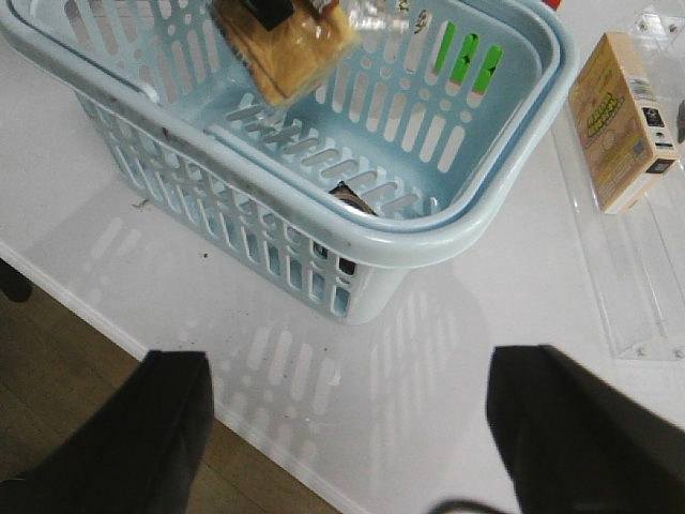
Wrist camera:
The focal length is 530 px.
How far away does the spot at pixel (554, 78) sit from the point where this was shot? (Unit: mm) 313
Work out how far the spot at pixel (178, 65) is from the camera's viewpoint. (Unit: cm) 45.7
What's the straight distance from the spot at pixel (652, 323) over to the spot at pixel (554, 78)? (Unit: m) 0.254
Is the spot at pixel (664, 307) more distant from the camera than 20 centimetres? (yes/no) Yes.
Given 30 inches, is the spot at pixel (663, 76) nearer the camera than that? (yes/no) Yes.
